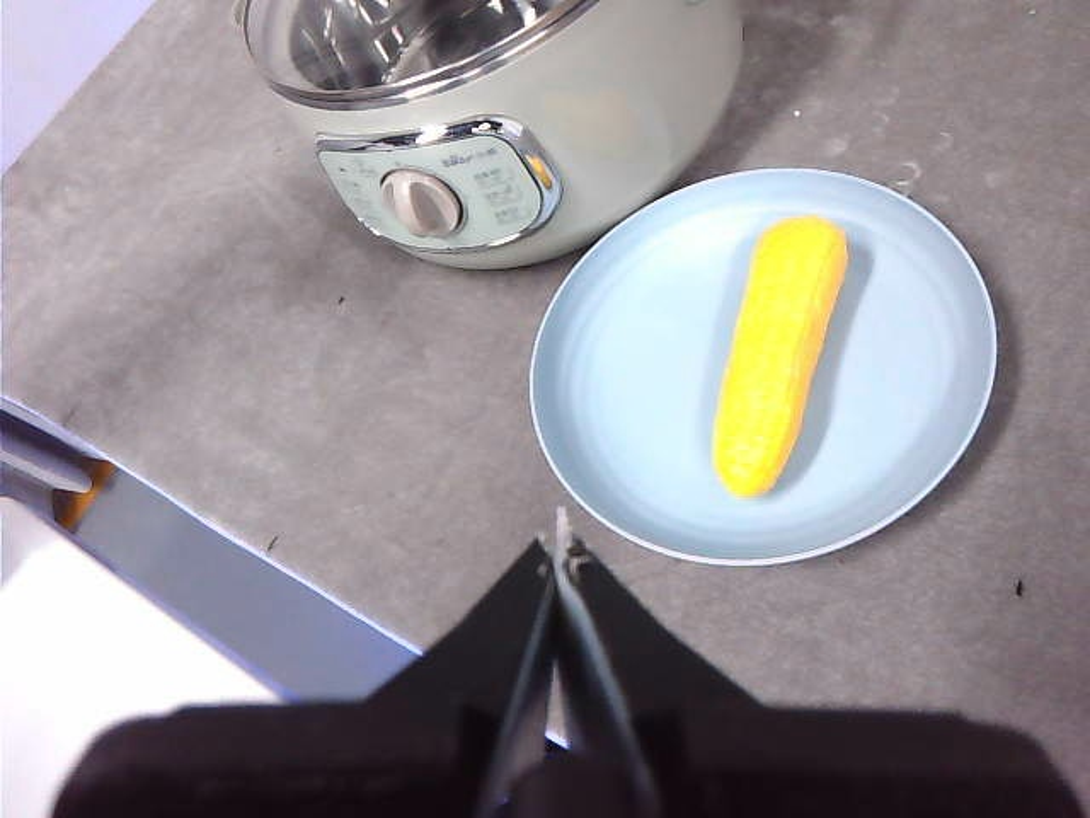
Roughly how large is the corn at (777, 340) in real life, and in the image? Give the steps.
Actual span ≈ 13.0 cm
Endpoints: (733, 495), (813, 215)
Span in the image = √((813 − 733)² + (495 − 215)²) = 291 px
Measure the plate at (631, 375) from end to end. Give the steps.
Actual span ≈ 20.1 cm
Endpoints: (530, 367), (997, 367)
Span in the image = 997 − 530 = 467 px
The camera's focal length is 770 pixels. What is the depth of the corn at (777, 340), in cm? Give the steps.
Distance from the camera = focal length × actual span ÷ span in the image = 770 × 13.0 ÷ 291 = 34.4 cm
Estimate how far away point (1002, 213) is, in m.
0.352
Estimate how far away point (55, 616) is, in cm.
45.0
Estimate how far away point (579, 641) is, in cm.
9.9
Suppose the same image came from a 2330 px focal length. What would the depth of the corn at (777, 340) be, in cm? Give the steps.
Distance from the camera = focal length × actual span ÷ span in the image = 2330 × 13.0 ÷ 291 = 104.1 cm
